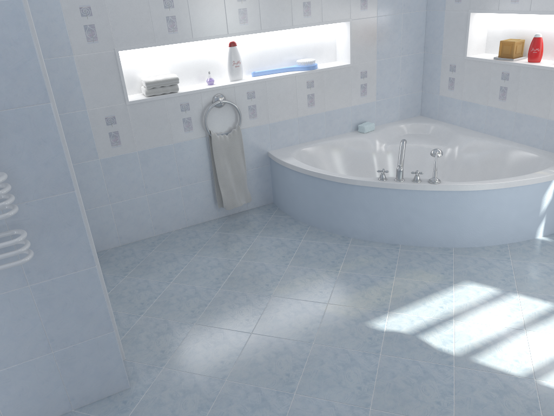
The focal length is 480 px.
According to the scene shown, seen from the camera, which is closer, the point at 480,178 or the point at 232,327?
the point at 232,327

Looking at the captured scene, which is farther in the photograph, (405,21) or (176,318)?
(405,21)

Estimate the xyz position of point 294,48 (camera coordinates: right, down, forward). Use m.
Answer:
(0.13, -1.25, 3.76)

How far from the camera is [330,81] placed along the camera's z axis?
150 inches

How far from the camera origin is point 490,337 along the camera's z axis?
7.73 feet

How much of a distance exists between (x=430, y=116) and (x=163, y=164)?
2.37 m

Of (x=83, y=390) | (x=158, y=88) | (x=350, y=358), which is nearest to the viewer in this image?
(x=83, y=390)

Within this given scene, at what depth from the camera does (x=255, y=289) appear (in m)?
2.87

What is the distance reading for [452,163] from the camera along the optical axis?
12.3 feet

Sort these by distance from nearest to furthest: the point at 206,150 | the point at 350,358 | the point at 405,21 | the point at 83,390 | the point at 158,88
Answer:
the point at 83,390
the point at 350,358
the point at 158,88
the point at 206,150
the point at 405,21

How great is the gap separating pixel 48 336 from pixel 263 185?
2185 millimetres

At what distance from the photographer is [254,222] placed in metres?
3.66

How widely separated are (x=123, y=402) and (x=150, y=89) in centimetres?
199

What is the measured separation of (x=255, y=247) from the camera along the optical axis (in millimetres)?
3324

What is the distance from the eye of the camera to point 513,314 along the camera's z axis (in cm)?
249

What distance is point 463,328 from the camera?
7.96 ft

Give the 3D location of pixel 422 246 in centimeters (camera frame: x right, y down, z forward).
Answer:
(96, 25, 317)

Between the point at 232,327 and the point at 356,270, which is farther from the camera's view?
the point at 356,270

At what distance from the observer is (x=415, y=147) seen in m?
3.92

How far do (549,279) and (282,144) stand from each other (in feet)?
6.77

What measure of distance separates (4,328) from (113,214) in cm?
158

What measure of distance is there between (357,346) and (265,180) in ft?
5.93

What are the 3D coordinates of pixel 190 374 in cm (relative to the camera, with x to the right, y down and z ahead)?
(-41, 79, 228)
